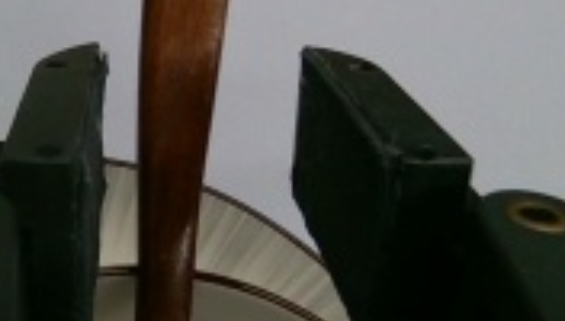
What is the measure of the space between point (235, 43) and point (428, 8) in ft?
0.272

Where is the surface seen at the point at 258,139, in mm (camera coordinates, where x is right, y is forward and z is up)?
(-8, 227, 7)

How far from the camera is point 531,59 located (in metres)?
0.285

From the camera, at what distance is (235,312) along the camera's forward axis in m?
0.116

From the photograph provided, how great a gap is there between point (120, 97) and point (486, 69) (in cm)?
13.9

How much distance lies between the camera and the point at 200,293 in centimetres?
10.5

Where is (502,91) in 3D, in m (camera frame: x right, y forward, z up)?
(0.077, 0.272, 0.026)

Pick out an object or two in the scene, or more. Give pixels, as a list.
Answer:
- wooden spoon [181, 78]

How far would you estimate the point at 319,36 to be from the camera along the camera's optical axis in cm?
25.3

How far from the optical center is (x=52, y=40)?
0.700 ft

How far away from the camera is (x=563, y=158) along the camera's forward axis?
0.882 feet

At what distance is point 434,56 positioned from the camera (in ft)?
0.882

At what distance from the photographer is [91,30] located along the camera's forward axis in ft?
0.722
